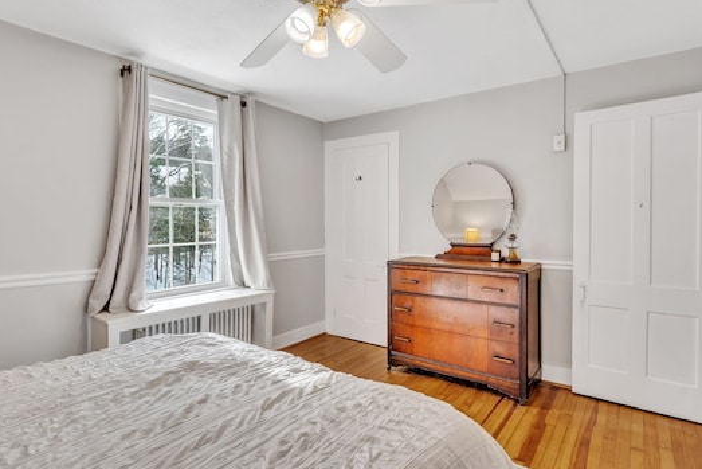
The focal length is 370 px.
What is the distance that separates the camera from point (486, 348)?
2814 millimetres

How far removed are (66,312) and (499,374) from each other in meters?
2.99

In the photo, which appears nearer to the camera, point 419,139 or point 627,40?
point 627,40

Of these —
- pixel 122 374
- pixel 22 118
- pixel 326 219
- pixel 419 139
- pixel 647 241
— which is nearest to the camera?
pixel 122 374

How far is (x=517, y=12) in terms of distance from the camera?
2042 millimetres

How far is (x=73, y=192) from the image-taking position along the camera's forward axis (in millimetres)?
2377

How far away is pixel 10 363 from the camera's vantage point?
6.98ft

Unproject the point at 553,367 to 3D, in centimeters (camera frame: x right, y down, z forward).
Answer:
(161, 105, 304)

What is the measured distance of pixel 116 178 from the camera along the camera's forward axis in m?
2.56

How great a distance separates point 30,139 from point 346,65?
2070 millimetres

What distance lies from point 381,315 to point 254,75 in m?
2.55

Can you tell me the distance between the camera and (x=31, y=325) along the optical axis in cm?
222

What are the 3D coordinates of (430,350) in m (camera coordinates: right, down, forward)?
(0.64, 0.94, 3.08)

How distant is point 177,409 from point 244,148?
2.53m

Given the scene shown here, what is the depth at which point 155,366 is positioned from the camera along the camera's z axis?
156cm

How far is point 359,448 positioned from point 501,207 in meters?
2.64

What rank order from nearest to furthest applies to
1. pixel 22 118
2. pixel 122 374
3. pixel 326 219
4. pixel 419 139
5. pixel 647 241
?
pixel 122 374 < pixel 22 118 < pixel 647 241 < pixel 419 139 < pixel 326 219

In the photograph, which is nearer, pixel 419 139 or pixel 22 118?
pixel 22 118

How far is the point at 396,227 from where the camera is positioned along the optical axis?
3.80 m

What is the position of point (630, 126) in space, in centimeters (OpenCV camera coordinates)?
(192, -74, 262)

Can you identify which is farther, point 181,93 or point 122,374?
point 181,93

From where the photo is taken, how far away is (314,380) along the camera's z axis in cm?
141

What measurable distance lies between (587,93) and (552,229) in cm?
105
